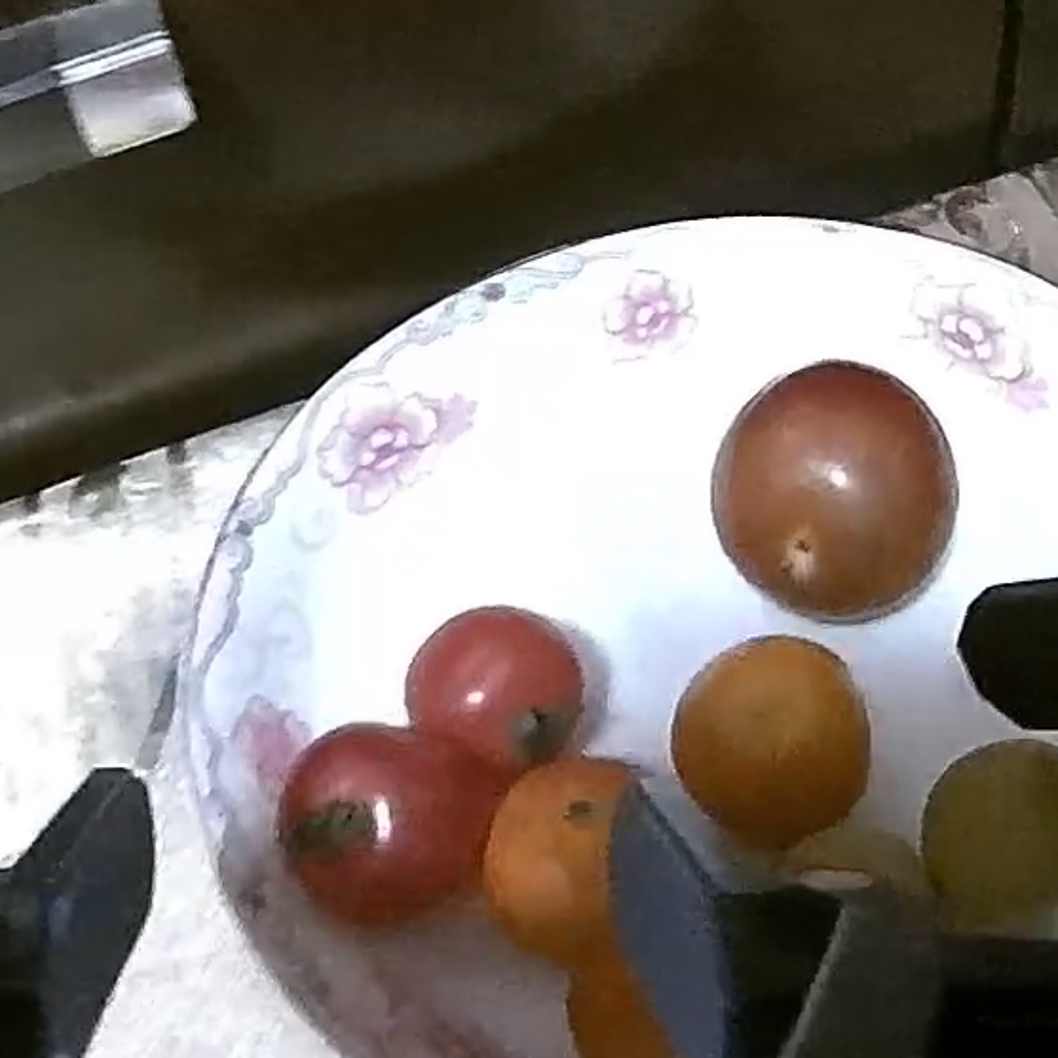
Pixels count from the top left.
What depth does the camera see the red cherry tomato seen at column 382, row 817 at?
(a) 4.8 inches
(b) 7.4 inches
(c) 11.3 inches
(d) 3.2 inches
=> (b)
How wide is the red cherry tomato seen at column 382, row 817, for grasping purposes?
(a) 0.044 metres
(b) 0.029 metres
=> (b)
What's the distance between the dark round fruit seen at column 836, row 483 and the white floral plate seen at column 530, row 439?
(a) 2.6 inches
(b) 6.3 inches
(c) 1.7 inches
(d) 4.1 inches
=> (a)
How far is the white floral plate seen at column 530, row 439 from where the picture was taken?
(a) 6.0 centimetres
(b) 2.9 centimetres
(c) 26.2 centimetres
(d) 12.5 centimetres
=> (c)
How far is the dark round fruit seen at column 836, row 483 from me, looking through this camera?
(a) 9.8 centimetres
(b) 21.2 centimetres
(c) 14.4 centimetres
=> (b)
